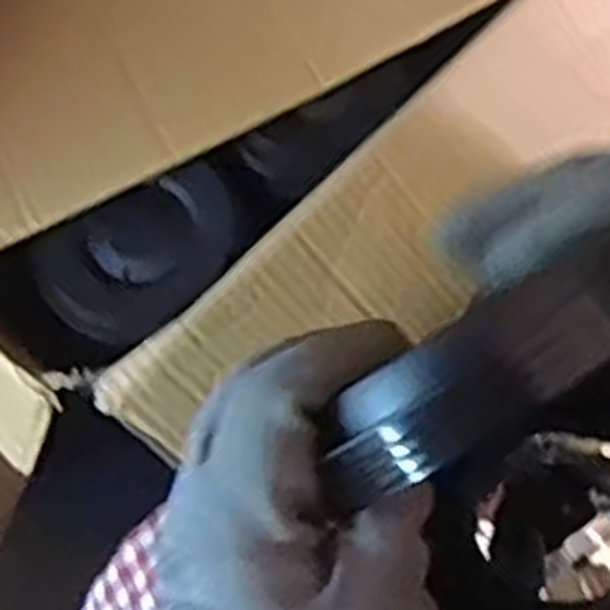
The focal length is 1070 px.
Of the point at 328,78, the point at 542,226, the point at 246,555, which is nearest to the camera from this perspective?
the point at 246,555

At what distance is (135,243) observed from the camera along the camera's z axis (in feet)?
2.044

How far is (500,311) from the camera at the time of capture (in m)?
0.290

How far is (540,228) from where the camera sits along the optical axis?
0.309m

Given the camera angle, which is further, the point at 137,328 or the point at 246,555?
the point at 137,328

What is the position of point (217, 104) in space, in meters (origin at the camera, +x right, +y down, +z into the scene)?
(-0.049, -0.114, 0.607)

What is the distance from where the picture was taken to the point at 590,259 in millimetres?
296

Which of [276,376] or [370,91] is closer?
[276,376]

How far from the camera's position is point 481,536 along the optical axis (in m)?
0.384

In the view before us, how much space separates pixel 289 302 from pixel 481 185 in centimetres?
13.2

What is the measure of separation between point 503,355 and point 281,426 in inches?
2.46

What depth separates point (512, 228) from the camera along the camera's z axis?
0.313 m

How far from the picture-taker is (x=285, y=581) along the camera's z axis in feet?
0.908

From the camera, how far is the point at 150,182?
2.031 ft

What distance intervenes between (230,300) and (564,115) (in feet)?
0.744

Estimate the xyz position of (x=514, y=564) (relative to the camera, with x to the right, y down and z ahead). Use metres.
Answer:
(0.074, 0.091, 0.382)

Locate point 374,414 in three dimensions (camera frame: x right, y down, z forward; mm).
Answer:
(19, 29, 286)

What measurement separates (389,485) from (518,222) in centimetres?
8.7

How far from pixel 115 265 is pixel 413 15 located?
0.221 meters

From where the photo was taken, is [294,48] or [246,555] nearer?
[246,555]

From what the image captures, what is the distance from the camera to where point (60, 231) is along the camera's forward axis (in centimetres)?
61.5

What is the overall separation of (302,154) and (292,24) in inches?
2.96

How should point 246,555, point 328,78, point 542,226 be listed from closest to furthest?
point 246,555
point 542,226
point 328,78
